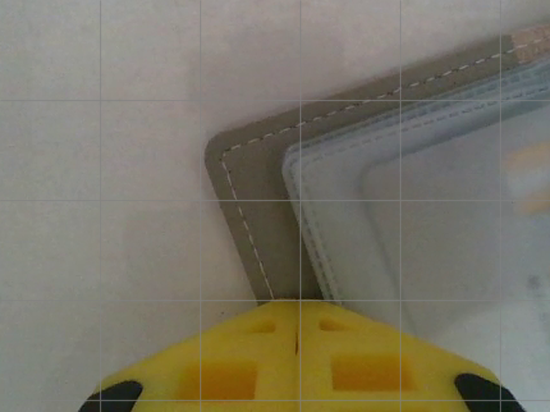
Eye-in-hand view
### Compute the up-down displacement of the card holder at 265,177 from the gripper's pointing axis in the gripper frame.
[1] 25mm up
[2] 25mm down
1

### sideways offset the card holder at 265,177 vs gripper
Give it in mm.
6mm left

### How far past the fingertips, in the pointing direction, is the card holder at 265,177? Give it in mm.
11mm

